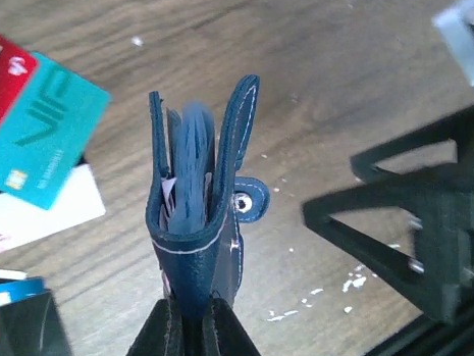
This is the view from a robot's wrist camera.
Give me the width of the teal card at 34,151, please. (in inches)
Roughly 1.9 inches.
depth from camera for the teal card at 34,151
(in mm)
Roughly 249 millimeters.
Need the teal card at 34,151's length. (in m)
Roughly 0.085 meters.
